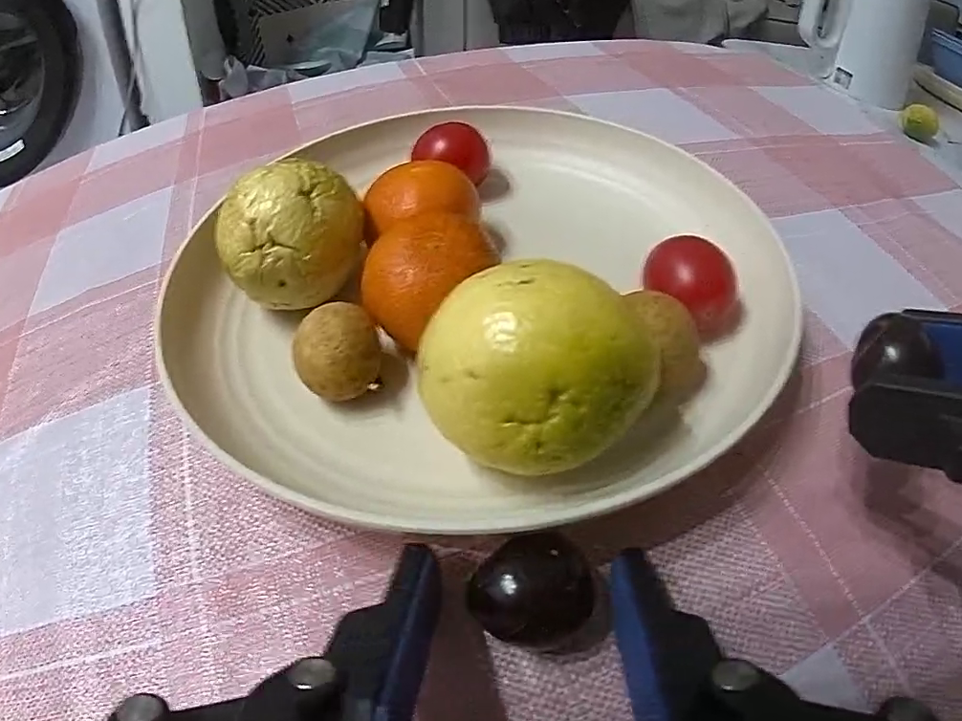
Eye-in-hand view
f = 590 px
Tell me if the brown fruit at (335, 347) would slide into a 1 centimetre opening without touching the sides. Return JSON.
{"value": false}
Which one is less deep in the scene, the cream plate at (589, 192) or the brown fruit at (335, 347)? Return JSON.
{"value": "brown fruit"}
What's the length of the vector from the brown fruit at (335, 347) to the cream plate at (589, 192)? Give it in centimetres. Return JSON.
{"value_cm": 12.9}
